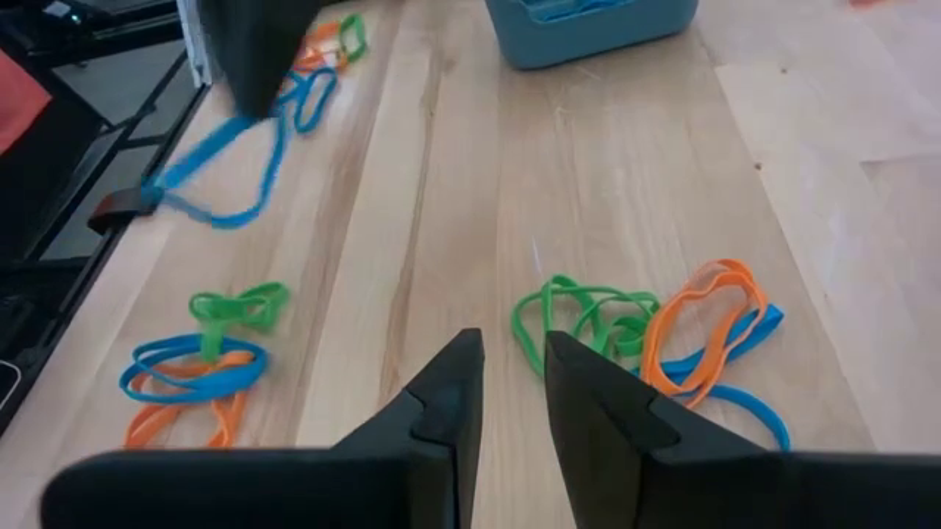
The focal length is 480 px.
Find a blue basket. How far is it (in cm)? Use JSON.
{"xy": [553, 31], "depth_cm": 31.3}
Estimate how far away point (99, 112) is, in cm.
217.5
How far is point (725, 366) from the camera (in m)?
0.197
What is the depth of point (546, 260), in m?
0.248
